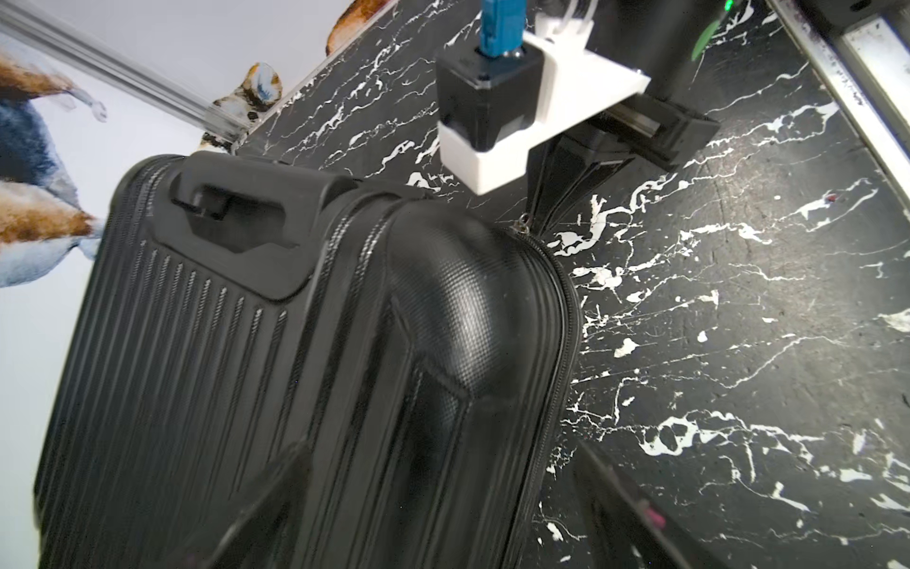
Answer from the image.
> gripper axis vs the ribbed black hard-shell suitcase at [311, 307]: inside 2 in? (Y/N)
N
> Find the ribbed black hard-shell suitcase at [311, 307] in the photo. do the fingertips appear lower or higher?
Lower
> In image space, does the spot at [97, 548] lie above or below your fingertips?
Below
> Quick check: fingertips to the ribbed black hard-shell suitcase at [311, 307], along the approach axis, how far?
Roughly 75 mm
